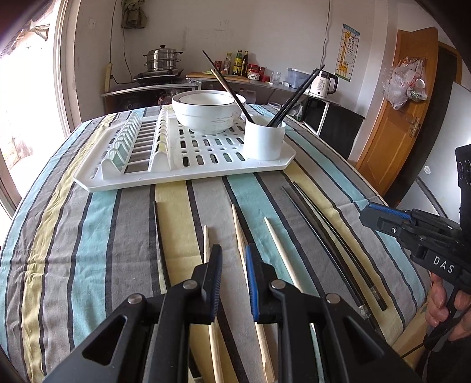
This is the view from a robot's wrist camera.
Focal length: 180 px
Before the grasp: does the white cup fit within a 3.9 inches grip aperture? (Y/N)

Y

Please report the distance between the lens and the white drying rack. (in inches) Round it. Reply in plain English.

Around 11 inches.

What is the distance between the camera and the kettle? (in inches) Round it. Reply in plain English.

I'd say 41 inches.

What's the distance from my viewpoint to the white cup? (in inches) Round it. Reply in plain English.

Close to 11 inches.

